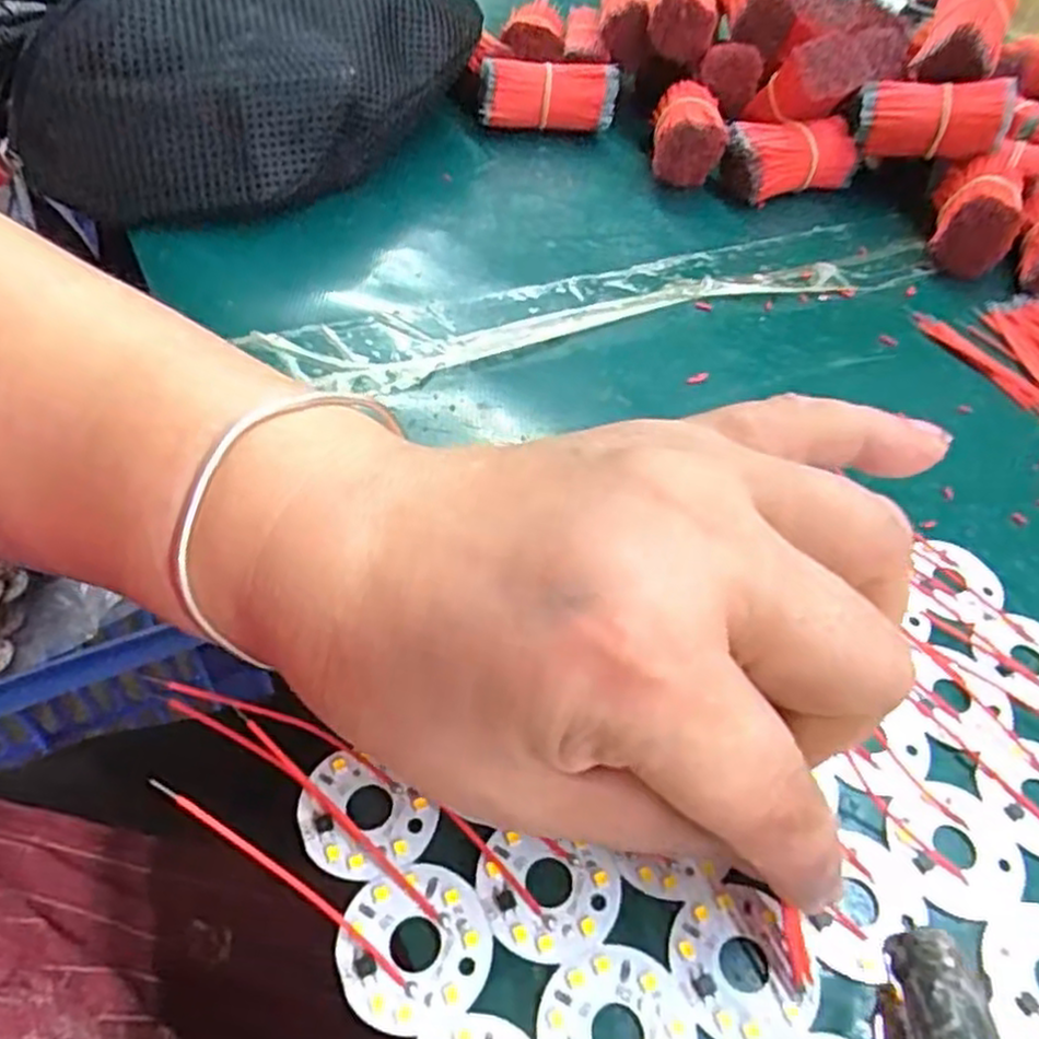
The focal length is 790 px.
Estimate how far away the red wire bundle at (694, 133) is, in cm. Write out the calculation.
Edges: (688, 79), (688, 188)
True span ≈ 5.9 cm
Apparent span = 188 − 79 = 109 px
Depth = focal length × true span ÷ apparent span = 790 × 5.9 ÷ 109 = 42.8 cm
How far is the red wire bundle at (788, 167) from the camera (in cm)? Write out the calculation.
Edges: (719, 168), (859, 159)
True span ≈ 7.4 cm
Apparent span = √((859 − 719)² + (168 − 159)²) = 140 px
Depth = focal length × true span ÷ apparent span = 790 × 7.4 ÷ 140 = 41.8 cm
